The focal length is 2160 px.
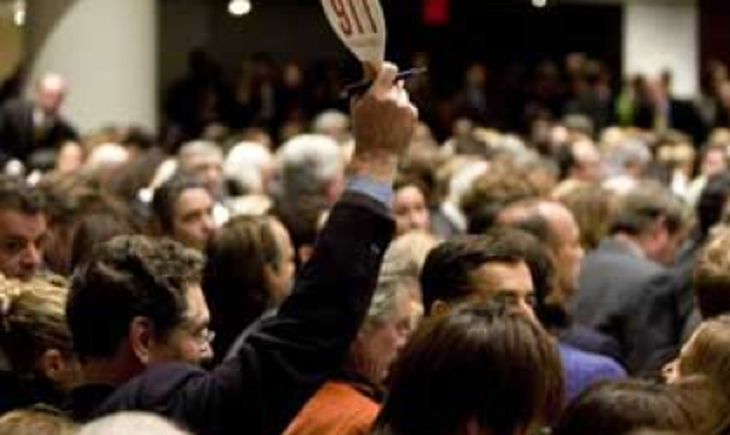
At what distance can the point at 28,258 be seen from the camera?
22.5 ft

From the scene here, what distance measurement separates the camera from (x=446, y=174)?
1180cm

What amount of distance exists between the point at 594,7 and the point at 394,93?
23.3 m

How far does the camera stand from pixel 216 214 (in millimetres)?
9465

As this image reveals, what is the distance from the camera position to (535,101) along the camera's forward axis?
76.7 feet

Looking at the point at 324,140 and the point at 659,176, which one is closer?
the point at 324,140

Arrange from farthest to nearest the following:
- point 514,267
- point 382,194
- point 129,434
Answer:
point 514,267
point 382,194
point 129,434

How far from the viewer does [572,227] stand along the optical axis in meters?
7.88

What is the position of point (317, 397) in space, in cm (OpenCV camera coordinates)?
(-11, 43, 519)

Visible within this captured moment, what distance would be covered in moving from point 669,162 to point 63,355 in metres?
10.4

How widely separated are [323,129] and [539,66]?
8388 millimetres

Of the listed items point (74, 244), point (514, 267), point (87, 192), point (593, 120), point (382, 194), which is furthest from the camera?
point (593, 120)

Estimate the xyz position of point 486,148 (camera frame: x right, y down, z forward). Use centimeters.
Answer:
(79, -45, 1401)

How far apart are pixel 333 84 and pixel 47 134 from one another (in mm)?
7577

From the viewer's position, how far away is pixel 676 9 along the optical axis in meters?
23.0

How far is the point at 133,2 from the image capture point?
18791 mm

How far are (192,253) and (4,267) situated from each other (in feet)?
7.23

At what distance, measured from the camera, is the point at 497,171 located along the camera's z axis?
32.6ft

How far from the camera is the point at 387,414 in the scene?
3.76 meters

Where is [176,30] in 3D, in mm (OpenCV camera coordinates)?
(-2189, -2178, 25067)

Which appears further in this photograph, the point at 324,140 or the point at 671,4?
the point at 671,4

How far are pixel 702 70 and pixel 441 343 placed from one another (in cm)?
2012
